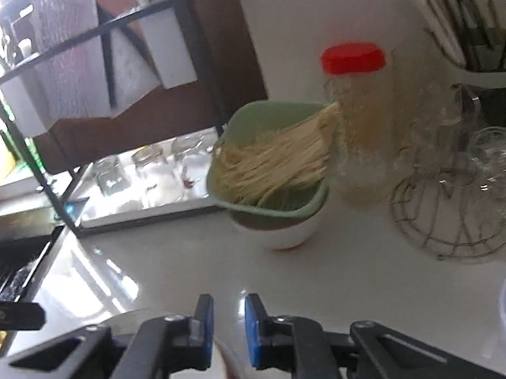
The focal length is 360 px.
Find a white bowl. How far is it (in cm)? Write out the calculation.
Position in the image: (286, 237)
Opposite edges: (239, 231), (318, 226)
Span in the image = √((318 - 239)² + (231 - 226)²) = 79 px
True span ≈ 8.7 cm
Depth = focal length × true span / span in the image = 360 × 8.7 / 79 = 39.6 cm
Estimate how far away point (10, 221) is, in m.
0.71
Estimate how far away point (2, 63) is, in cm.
38.3
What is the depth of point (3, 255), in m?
0.69
